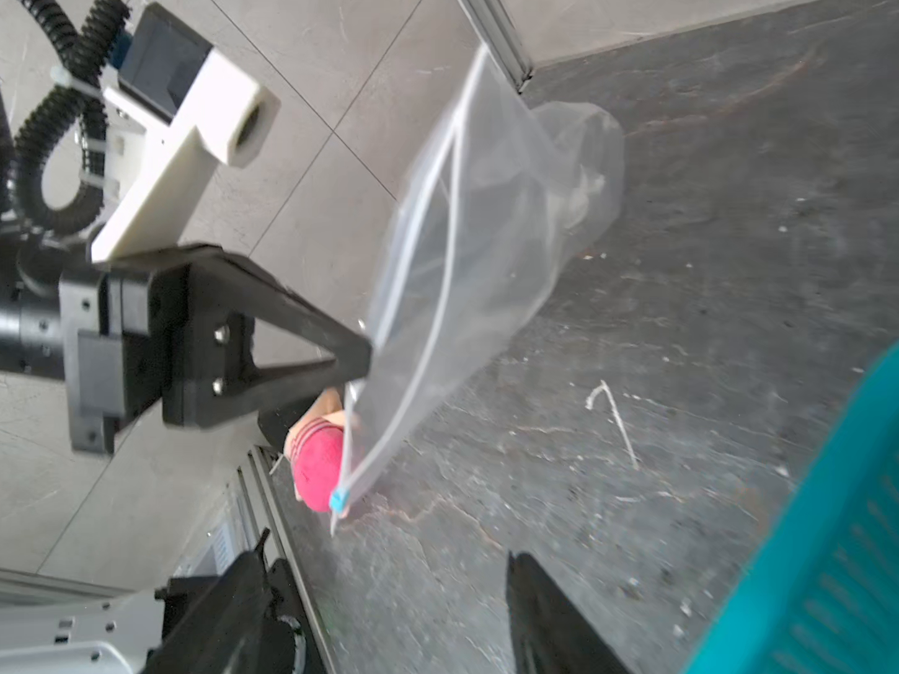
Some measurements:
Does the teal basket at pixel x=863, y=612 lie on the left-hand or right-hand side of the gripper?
right
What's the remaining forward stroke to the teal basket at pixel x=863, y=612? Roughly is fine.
2 in
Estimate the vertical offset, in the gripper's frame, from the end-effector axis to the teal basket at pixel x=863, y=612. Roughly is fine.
down by 3 in
